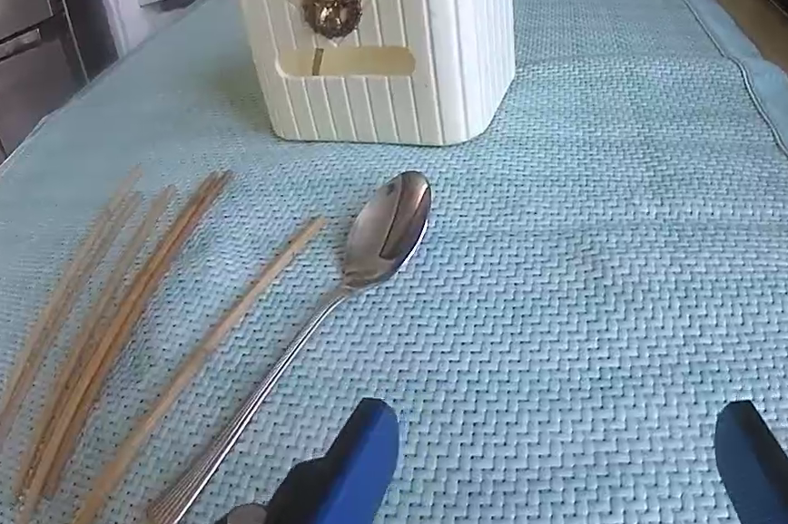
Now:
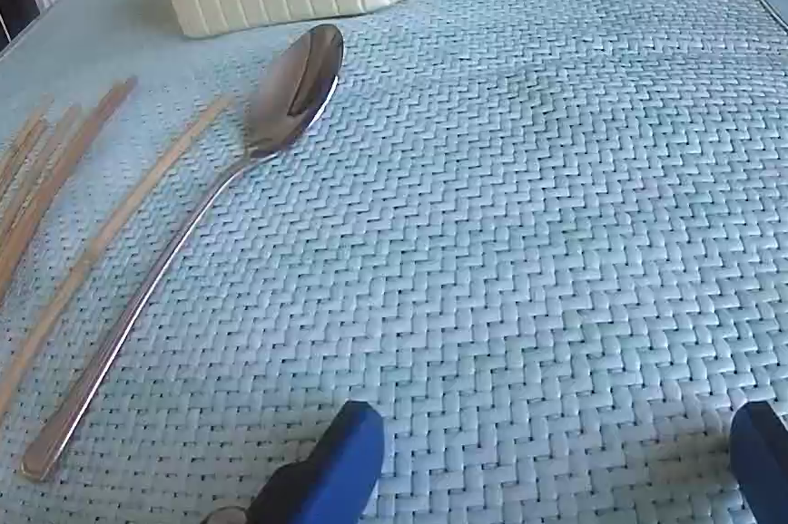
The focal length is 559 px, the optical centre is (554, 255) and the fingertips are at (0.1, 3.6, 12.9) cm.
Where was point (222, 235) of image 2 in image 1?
[326, 353]
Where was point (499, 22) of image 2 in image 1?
[562, 174]
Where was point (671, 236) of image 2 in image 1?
[682, 397]
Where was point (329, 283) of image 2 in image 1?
[419, 409]
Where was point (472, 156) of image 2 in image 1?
[534, 313]
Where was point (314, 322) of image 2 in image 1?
[407, 439]
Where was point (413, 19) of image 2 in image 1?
[487, 162]
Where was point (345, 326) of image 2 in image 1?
[431, 446]
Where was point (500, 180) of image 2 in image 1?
[556, 338]
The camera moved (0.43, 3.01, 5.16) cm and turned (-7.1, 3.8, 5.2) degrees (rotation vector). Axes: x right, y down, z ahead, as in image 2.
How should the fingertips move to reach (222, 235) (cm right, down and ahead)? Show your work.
Same point in image 1: (326, 353)
Lens distortion: too large to triangulate
Depth by eye ≈ 16.2 cm
Right of the camera ≈ -11.0 cm
Down from the camera ≈ -0.6 cm
From the fingertips = (right, down, depth) - fingertips = (-11.0, -0.6, 16.2) - (0.1, 3.6, 12.9) = (-11.1, -4.2, 3.3) cm
Is that point where the fingertips would close? no
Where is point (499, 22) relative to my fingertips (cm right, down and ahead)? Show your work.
Same point in image 1: (562, 174)
Lens distortion: too large to triangulate
Depth by eye ≈ 25.2 cm
Right of the camera ≈ -2.6 cm
Down from the camera ≈ -11.3 cm
From the fingertips = (right, down, depth) - fingertips = (-2.6, -11.3, 25.2) - (0.1, 3.6, 12.9) = (-2.7, -14.9, 12.3) cm
Is that point where the fingertips would close? no
